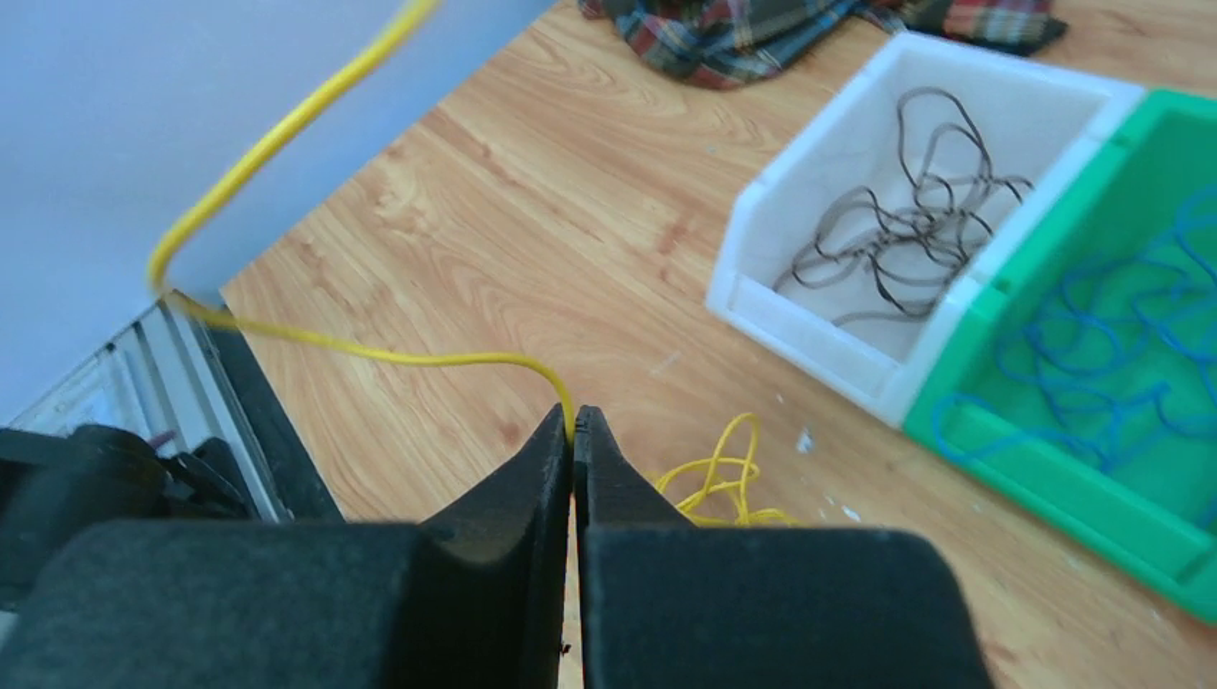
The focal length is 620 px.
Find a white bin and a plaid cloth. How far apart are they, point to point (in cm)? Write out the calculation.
White bin: at (1045, 111), depth ≈ 29.7 cm
Plaid cloth: at (721, 43), depth ≈ 46.2 cm
Difference in the image plane ≈ 16.9 cm
Depth difference = 46.2 − 29.7 = 16.5 cm
Total distance = √(difference in the image plane² + depth difference²) = √(16.9² + 16.5²) = 23.6 cm
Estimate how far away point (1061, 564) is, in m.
0.261
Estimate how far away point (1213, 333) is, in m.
0.283
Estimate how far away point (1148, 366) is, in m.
0.285
